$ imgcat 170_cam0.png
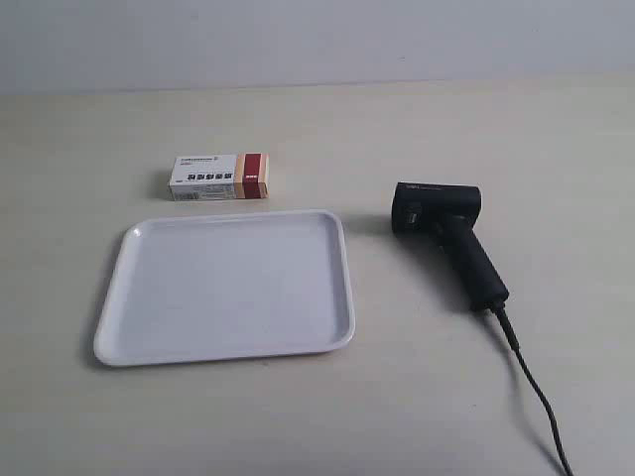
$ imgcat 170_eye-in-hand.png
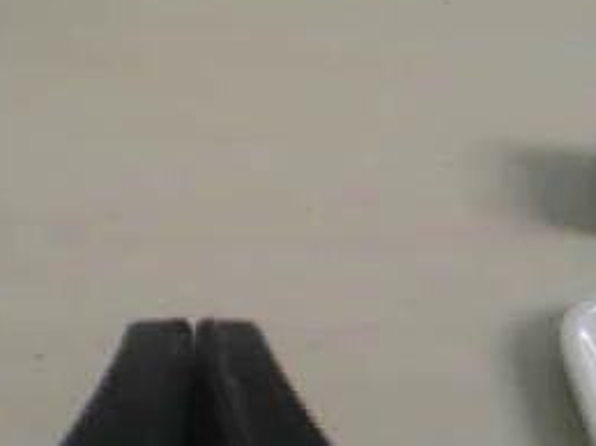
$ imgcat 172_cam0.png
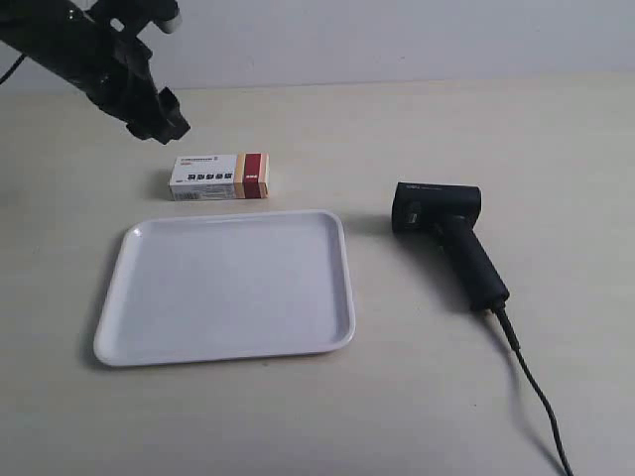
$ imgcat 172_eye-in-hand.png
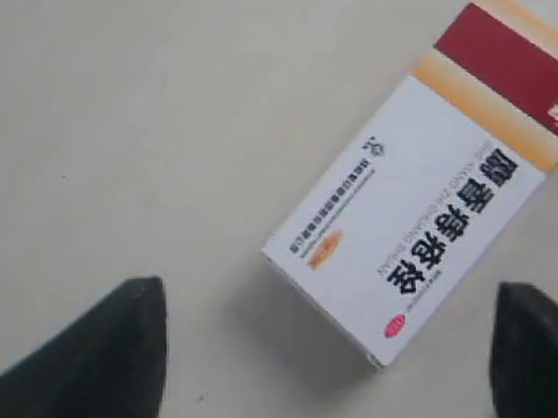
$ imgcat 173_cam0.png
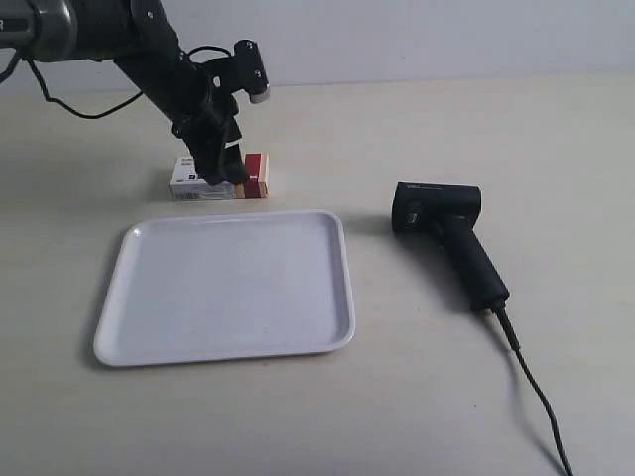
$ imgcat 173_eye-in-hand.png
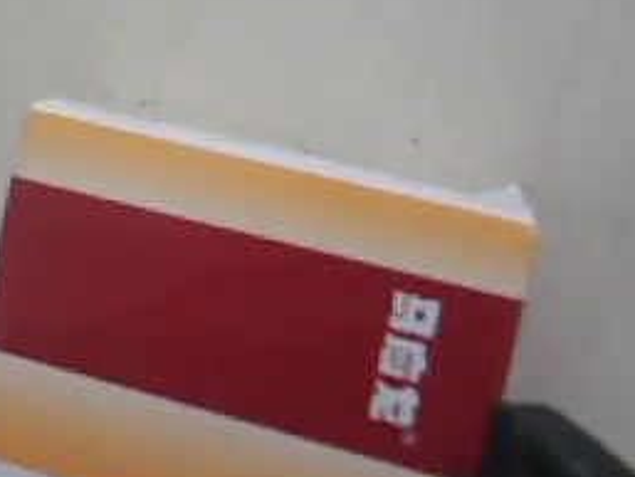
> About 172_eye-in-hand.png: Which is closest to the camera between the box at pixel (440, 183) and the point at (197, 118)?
The box at pixel (440, 183)
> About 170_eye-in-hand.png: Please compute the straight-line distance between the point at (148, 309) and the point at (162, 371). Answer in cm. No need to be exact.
32 centimeters
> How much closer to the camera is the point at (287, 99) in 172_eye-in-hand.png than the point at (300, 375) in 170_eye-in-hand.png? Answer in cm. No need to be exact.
11 centimeters
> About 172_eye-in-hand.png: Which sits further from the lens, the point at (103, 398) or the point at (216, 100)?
The point at (216, 100)
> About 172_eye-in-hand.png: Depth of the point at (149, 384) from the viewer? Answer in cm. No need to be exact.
11 centimeters
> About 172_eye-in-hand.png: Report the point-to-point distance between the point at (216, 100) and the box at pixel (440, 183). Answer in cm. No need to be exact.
11 centimeters
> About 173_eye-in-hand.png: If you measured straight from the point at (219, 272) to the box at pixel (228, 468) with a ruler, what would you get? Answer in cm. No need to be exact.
2 centimeters
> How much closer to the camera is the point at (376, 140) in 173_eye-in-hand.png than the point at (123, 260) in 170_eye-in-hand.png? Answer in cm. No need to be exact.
27 centimeters
